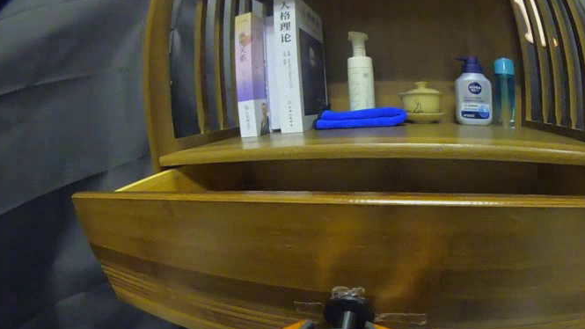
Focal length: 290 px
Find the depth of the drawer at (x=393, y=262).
0.120 metres
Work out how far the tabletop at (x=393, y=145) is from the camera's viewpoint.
0.233 metres
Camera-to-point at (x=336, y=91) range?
0.577 metres
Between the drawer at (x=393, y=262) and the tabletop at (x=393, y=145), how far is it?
0.139 metres
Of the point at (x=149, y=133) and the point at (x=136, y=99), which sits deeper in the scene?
The point at (x=136, y=99)
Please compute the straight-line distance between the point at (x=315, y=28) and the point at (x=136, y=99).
0.643 metres
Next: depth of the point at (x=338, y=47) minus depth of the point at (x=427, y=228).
0.452 metres
